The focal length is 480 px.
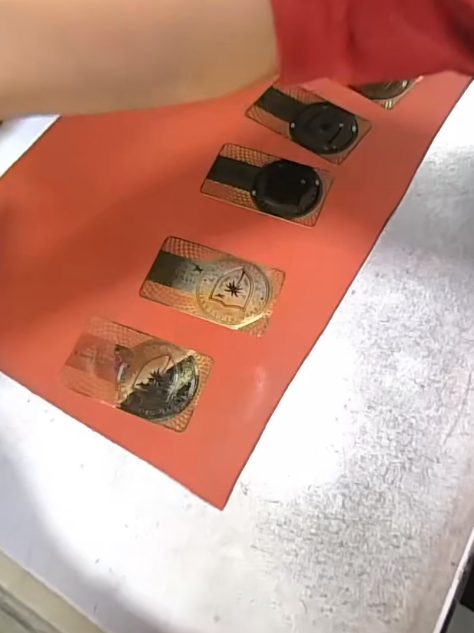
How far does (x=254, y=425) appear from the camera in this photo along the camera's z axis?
0.927 feet

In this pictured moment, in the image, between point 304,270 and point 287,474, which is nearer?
point 287,474

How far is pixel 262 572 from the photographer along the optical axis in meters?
0.254

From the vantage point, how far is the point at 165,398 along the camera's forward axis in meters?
0.285

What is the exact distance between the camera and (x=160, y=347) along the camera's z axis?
297 mm

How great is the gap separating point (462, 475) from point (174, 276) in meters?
0.210

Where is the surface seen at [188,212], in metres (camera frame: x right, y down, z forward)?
(-0.034, -0.073, 0.335)

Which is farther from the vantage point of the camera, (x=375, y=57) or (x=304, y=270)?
(x=304, y=270)

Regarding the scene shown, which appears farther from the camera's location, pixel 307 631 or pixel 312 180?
pixel 312 180

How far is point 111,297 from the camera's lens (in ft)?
1.019

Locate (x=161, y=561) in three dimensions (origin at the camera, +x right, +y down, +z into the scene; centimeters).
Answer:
(-4.0, 13.1, 25.7)

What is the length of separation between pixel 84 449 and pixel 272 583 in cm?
13.0

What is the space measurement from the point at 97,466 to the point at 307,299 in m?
0.164

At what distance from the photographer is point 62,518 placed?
270 mm

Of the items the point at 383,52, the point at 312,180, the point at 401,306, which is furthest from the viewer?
the point at 312,180

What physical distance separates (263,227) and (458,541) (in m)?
0.219

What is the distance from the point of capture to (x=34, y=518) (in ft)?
0.890

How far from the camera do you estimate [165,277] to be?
317mm

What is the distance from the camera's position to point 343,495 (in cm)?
26.6

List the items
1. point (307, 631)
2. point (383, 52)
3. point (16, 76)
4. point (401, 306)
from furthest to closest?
1. point (401, 306)
2. point (307, 631)
3. point (383, 52)
4. point (16, 76)

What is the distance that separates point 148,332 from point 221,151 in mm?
151

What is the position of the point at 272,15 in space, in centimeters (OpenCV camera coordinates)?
(1.4, -11.9, 18.8)

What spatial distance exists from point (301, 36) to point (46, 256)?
211mm
